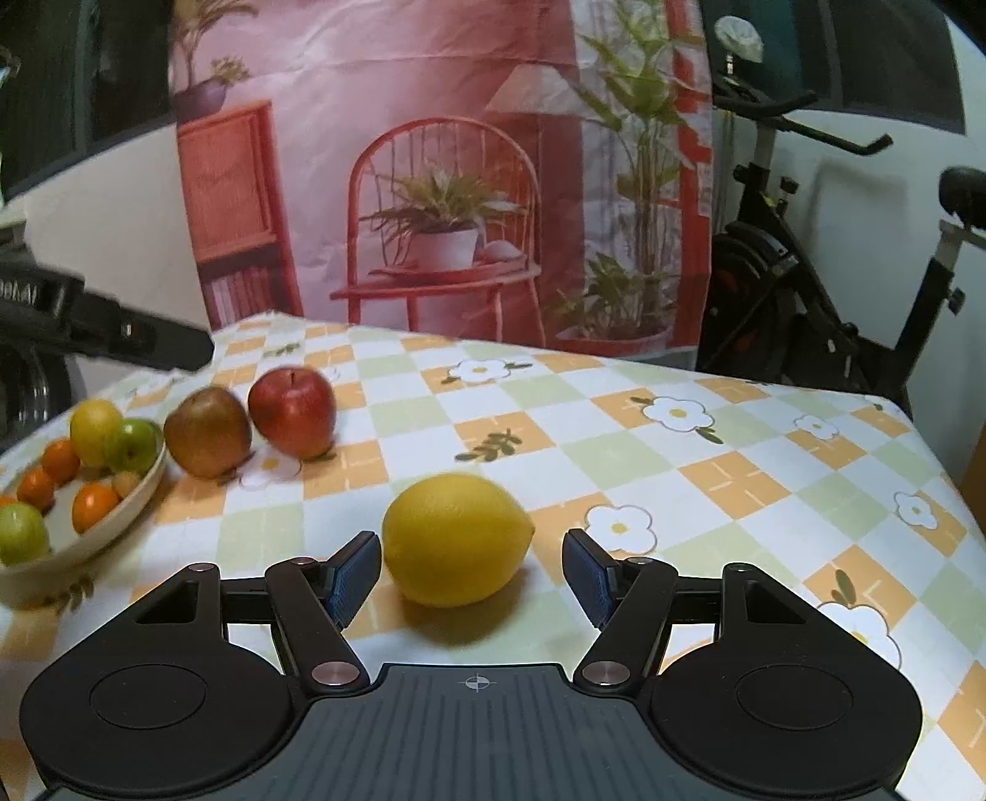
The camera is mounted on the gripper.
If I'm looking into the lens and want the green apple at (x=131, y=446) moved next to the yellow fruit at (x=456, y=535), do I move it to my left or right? left
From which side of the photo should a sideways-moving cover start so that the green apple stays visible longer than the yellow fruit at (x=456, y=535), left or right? right
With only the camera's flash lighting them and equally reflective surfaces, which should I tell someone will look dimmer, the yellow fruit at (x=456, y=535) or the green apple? the green apple
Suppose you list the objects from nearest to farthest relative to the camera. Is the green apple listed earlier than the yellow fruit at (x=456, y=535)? no
